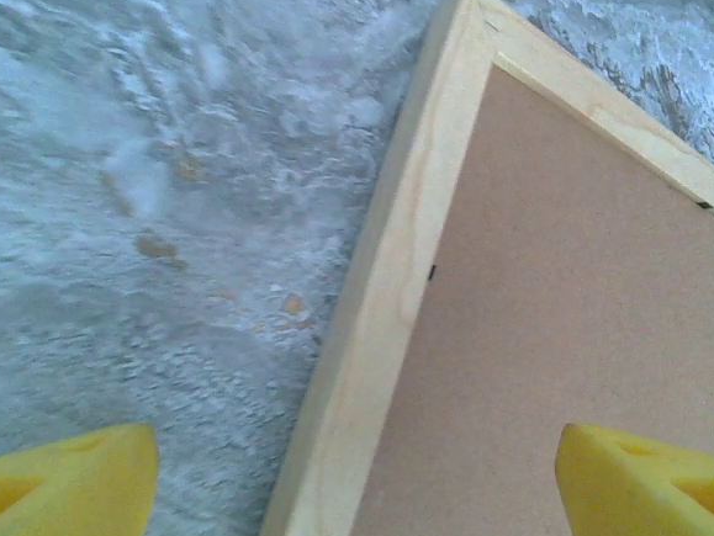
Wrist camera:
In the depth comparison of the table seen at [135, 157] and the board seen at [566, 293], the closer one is the table.
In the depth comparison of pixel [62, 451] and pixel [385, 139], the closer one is pixel [62, 451].
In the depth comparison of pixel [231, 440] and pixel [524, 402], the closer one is pixel [231, 440].
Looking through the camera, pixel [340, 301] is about twelve centimetres away.
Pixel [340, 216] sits twelve centimetres from the camera.
